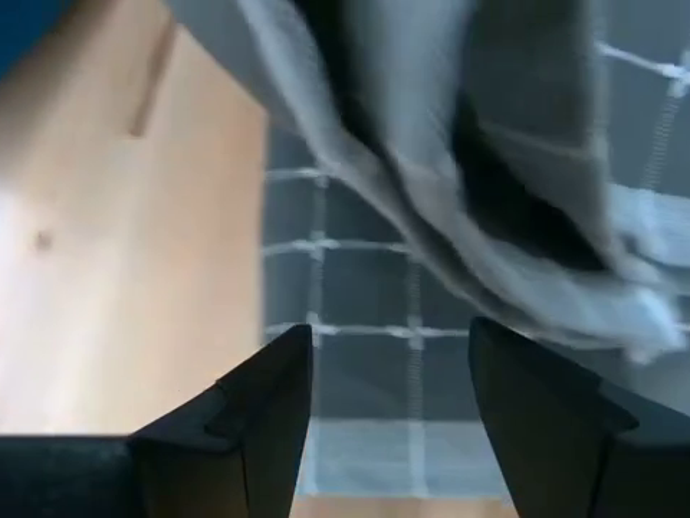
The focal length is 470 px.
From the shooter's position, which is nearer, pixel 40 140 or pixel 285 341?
pixel 285 341

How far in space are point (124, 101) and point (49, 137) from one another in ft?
0.15

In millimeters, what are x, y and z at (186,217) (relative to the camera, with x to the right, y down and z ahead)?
(-72, -18, 209)

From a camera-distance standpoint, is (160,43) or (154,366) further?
(160,43)

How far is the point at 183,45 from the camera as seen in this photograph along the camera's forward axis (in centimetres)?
23.7

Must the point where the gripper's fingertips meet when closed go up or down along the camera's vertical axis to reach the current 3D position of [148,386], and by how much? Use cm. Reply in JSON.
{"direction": "down", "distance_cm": 3.3}

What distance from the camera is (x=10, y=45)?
23.5 centimetres

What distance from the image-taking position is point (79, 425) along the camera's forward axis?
193 mm

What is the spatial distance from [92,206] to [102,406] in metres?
0.09

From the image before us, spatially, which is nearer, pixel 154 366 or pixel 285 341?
pixel 285 341

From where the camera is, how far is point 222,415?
6.2 centimetres

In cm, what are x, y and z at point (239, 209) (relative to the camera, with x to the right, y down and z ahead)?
(-4.6, -2.2, 20.5)

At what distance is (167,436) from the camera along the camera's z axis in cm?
5.6

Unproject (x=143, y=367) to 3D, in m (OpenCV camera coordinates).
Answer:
(-0.085, 0.046, 0.194)

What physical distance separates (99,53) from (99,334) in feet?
0.50

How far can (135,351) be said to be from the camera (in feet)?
0.65

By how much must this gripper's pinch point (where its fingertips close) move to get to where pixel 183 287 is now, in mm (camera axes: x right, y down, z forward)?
(-80, -8, 92)

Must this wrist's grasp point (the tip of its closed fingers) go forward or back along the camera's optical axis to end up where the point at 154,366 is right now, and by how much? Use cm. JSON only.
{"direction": "forward", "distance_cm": 8.4}

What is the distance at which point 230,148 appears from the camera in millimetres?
214

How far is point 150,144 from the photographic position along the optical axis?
0.736 ft

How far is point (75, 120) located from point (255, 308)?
0.15 metres

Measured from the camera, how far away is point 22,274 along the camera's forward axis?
221mm

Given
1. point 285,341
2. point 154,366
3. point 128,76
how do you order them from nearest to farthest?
1. point 285,341
2. point 154,366
3. point 128,76

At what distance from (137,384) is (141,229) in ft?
0.23

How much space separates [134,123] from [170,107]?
0.066 ft

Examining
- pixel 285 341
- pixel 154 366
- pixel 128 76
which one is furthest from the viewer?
pixel 128 76

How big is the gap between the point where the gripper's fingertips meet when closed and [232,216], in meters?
0.12
